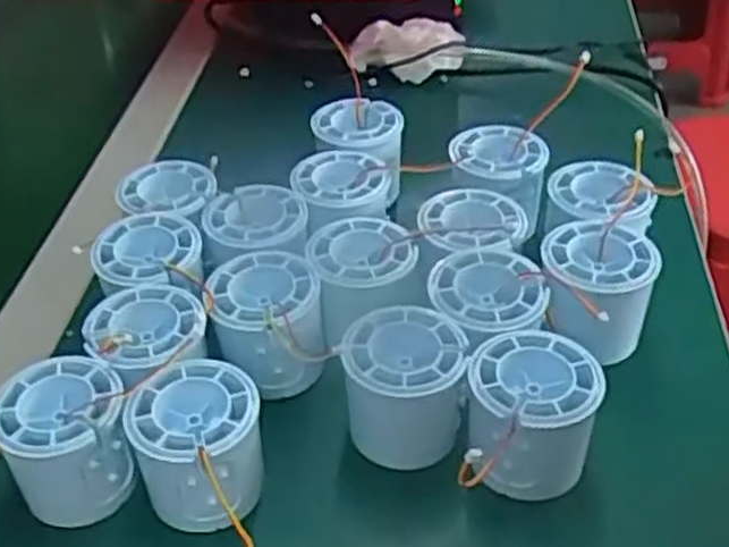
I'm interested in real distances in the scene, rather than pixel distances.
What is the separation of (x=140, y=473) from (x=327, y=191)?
182mm

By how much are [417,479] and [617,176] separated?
20.0 cm

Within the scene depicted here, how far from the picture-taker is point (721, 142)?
38.52 inches

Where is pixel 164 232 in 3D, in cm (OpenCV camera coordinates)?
(-10.4, -2.2, 46.2)

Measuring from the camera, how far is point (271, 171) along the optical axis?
0.724 metres

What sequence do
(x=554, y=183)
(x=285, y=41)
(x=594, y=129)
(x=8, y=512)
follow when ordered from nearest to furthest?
(x=8, y=512) < (x=554, y=183) < (x=594, y=129) < (x=285, y=41)

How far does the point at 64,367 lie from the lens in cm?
38.3

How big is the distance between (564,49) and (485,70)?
0.058 meters

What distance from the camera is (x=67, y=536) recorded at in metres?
0.379

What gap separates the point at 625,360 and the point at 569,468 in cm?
9.2

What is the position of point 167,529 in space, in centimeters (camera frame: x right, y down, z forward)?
(-8.4, 10.9, 37.7)

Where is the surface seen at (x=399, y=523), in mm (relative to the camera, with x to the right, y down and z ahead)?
(15, 108, 385)

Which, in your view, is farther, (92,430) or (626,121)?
(626,121)

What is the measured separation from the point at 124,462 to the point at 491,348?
6.50 inches

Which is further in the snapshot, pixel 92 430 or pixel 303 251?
pixel 303 251

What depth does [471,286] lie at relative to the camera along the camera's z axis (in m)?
0.423

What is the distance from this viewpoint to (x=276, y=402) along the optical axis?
434 millimetres

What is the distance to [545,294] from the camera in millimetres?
410

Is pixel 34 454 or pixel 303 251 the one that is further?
pixel 303 251

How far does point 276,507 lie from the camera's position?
15.42 inches

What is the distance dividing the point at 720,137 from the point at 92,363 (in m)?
0.799

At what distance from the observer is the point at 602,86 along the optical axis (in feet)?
2.047

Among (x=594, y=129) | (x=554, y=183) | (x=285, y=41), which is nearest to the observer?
(x=554, y=183)
